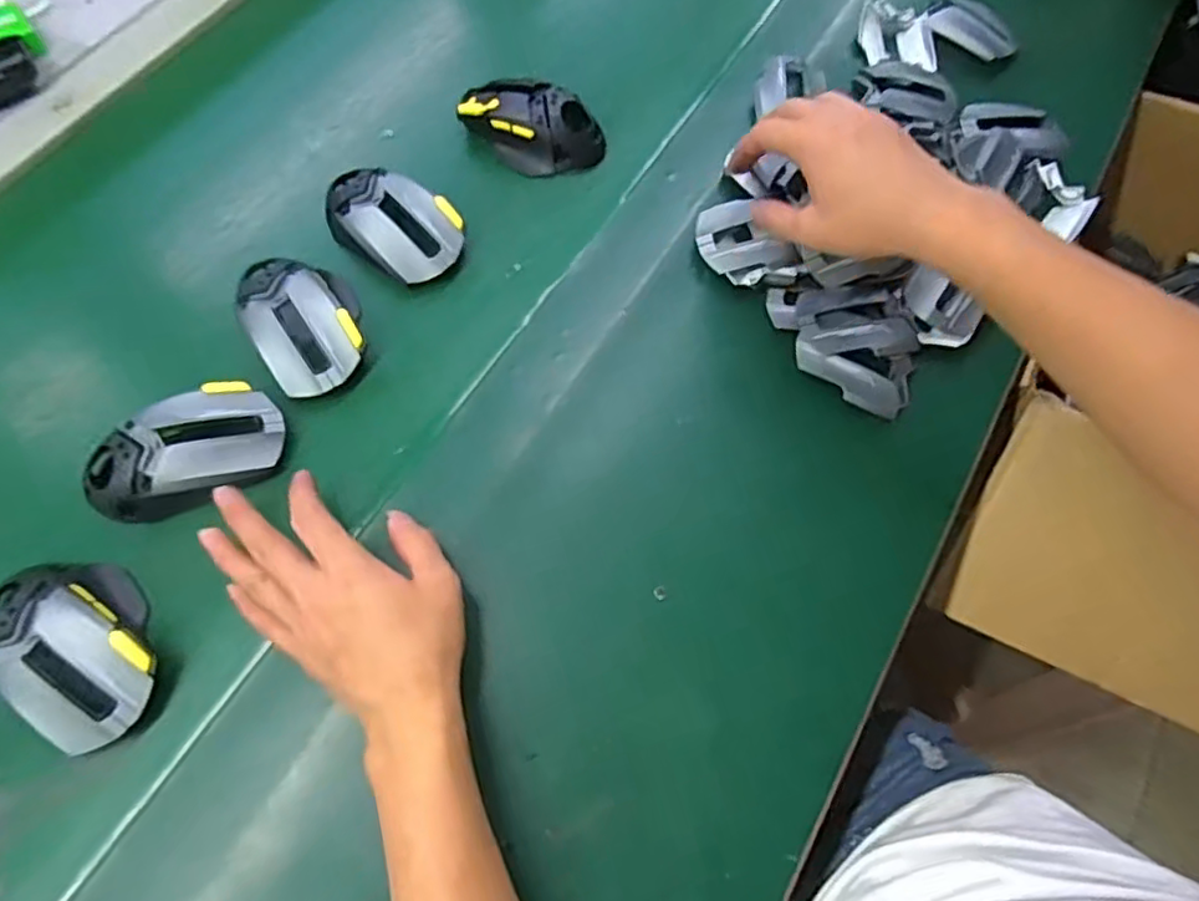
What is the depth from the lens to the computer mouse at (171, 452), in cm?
43.4
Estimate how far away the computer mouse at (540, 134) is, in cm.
54.8
